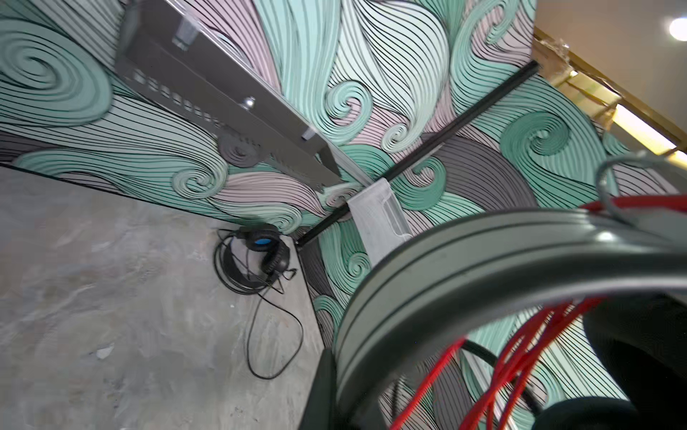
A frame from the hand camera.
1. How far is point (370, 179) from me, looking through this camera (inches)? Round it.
33
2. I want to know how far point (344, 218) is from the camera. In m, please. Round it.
0.96
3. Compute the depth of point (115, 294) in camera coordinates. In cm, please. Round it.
44
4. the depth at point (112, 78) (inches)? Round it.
16
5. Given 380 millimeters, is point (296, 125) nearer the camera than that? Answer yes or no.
No
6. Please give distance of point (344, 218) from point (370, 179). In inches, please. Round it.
8
